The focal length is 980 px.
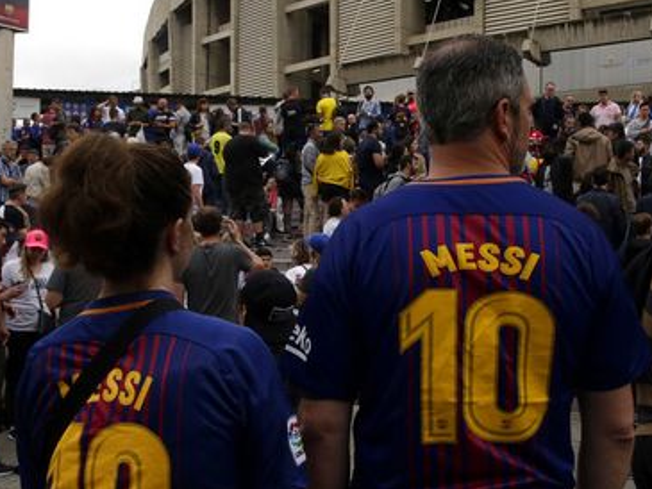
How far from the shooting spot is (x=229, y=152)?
550 inches

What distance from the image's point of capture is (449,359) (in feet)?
6.94

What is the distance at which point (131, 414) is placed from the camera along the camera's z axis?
194 cm

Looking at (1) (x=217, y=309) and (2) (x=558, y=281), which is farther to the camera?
(1) (x=217, y=309)

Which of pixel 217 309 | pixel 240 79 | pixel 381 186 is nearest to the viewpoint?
pixel 217 309

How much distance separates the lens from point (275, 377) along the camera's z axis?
200cm

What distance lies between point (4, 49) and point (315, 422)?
2154 cm

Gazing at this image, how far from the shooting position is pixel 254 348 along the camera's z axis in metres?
1.99

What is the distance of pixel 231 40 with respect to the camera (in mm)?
46172

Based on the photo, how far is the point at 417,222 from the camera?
2144 mm

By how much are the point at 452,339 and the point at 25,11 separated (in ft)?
73.4

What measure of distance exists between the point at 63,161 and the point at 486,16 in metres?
33.7

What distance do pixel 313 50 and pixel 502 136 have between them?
43.0 m

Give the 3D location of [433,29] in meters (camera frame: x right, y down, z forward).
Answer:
(3.96, -7.95, 35.85)

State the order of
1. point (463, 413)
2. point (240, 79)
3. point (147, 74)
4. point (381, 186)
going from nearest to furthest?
point (463, 413) → point (381, 186) → point (240, 79) → point (147, 74)

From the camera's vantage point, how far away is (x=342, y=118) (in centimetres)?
1966

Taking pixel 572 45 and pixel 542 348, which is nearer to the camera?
pixel 542 348

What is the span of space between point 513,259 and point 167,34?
6014 centimetres

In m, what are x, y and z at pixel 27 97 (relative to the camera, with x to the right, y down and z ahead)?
(-7.68, -3.80, 25.25)

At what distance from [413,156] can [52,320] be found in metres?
6.31

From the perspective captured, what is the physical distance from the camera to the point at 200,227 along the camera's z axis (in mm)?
6982

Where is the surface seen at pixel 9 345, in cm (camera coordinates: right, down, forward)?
(-273, 87, 853)
